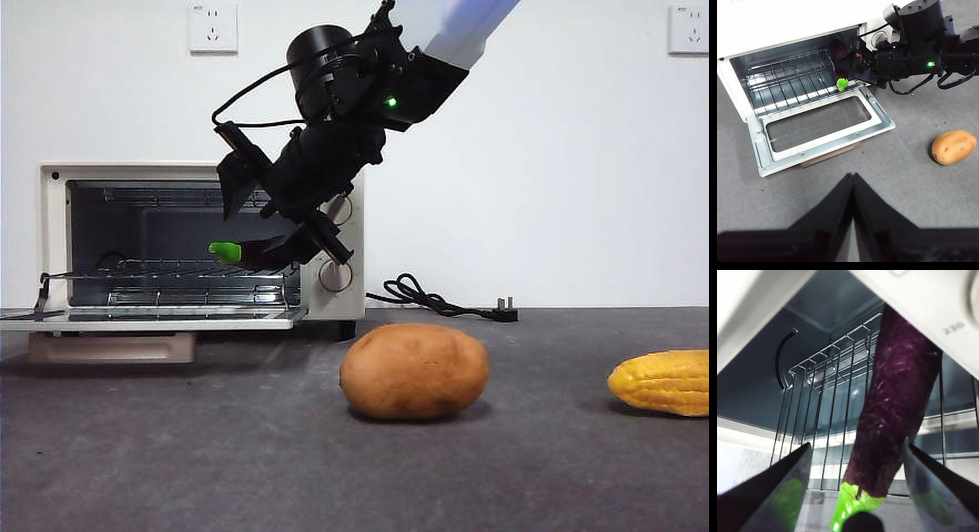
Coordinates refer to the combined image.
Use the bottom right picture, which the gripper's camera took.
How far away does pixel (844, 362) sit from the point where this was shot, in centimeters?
34.4

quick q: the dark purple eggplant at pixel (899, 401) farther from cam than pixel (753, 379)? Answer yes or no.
no

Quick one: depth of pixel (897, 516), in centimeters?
23.9

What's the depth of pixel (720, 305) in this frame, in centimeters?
8.6

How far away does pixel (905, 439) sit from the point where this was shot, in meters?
0.127

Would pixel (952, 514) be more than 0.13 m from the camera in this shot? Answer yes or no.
no

